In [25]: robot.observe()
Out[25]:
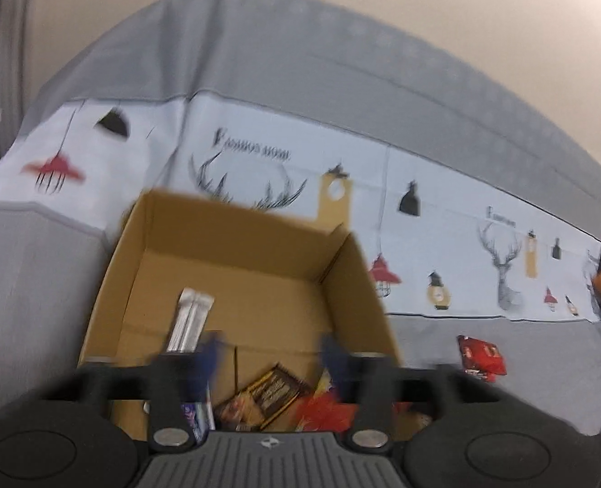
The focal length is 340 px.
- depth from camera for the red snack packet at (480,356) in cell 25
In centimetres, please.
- about 53.9 centimeters
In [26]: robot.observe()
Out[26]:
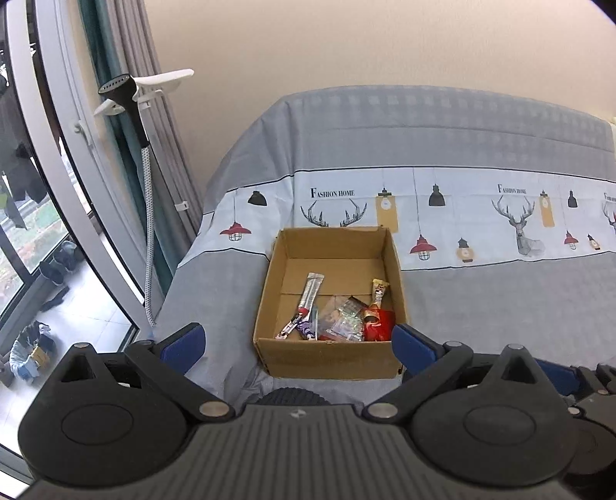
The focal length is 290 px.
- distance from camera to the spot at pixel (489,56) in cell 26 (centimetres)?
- about 66.0 centimeters
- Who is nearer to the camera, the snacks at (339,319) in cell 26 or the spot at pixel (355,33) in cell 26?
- the snacks at (339,319) in cell 26
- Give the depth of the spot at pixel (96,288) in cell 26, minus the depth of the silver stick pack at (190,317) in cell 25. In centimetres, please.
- 126.4 centimeters
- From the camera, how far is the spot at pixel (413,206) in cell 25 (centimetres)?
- about 63.6 centimeters
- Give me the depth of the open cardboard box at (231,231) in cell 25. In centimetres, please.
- about 42.7 centimeters
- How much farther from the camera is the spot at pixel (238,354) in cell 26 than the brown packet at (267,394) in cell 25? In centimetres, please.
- 18.5 centimeters
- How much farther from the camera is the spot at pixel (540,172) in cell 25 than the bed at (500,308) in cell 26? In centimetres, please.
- 14.7 centimeters
